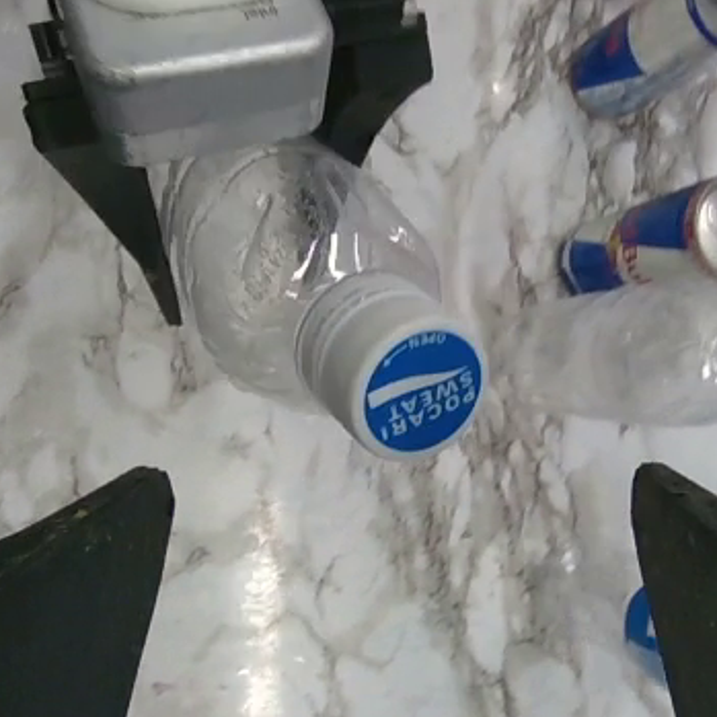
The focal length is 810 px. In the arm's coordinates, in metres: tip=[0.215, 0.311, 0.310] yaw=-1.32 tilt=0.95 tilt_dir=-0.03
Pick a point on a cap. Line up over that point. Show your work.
Cap: at (422, 389)
Spot straight below the gripper: (217, 430)
Gap right in the picture ≈ 0.002 m
Gap up in the picture ≈ 0.017 m
Picture right, in the arm's axes = (cos(yaw), sin(yaw)) = (cos(-1.32), sin(-1.32)) = (0.248, -0.969)
Picture up, in the arm's axes = (-sin(yaw), cos(yaw)) = (0.969, 0.248)
Move = gap right × picture right + gap up × picture up = 0.002 × (0.248, -0.969) + 0.017 × (0.969, 0.248) = (0.017, 0.002) m
Target = tip + move = (0.215, 0.311) + (0.017, 0.002) = (0.232, 0.313) m
Length of the move = √(0.017² + 0.002²) = 0.017 m
Lined up before moving (within 0.02 m)? 0.017 < 0.02, so yes
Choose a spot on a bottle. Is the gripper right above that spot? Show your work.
Bottle: at (263, 274)
Spot straight below the gripper: (217, 430)
Gap right in the picture ≈ -0.020 m (measured parallel to the ground, though from here the point appears right of the landing spot)
Gap up in the picture ≈ 0.042 m
Picture right, in the arm's axes = (cos(yaw), sin(yaw)) = (cos(-1.32), sin(-1.32)) = (0.248, -0.969)
Picture up, in the arm's axes = (-sin(yaw), cos(yaw)) = (0.969, 0.248)
Move = gap right × picture right + gap up × picture up = -0.020 × (0.248, -0.969) + 0.042 × (0.969, 0.248) = (0.036, 0.030) m
Target = tip + move = (0.215, 0.311) + (0.036, 0.030) = (0.251, 0.341) m
Length of the move = √(0.036² + 0.030²) = 0.047 m
Lined up (within 0.02 m)? 0.047 ≥ 0.02, so no
